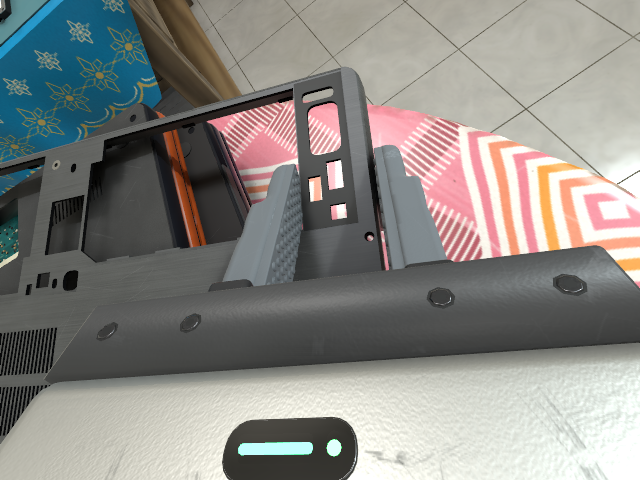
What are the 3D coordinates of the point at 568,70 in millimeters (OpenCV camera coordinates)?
(692, -472, 904)

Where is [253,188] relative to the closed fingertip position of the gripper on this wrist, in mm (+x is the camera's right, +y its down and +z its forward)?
(-62, -12, 113)

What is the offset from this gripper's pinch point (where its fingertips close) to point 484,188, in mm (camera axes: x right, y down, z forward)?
(95, -2, 53)

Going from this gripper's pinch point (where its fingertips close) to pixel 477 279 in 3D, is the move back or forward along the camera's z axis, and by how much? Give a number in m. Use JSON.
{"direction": "back", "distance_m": 0.090}

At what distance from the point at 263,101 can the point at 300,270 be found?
0.320 feet

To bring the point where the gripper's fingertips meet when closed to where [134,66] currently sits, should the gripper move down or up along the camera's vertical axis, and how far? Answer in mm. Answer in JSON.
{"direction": "up", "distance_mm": 214}

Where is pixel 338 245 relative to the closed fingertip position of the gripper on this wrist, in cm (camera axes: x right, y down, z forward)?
(-0.1, 3.2, -1.5)

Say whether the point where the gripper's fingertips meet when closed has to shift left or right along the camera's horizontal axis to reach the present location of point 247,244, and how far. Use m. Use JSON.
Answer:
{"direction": "left", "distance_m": 0.032}

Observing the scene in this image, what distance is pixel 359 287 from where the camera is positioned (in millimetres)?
65

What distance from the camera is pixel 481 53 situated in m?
1.00

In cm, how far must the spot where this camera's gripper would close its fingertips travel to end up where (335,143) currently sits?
10.7

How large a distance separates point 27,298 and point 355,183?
0.605ft

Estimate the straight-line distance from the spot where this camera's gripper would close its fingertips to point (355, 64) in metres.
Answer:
1.17

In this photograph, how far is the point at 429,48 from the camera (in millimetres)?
1070

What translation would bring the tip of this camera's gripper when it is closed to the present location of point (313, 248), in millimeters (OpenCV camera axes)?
(-11, 34, -13)

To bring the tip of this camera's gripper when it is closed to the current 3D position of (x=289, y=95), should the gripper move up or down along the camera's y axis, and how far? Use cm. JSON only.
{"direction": "up", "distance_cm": 4.6}

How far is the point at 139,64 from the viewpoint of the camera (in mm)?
458

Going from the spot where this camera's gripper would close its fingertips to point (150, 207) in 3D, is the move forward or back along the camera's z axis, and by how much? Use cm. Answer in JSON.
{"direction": "forward", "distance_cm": 3.2}

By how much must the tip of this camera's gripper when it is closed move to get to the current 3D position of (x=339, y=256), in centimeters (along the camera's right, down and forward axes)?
(0.0, 3.7, -1.7)

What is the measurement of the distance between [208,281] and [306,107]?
94 mm
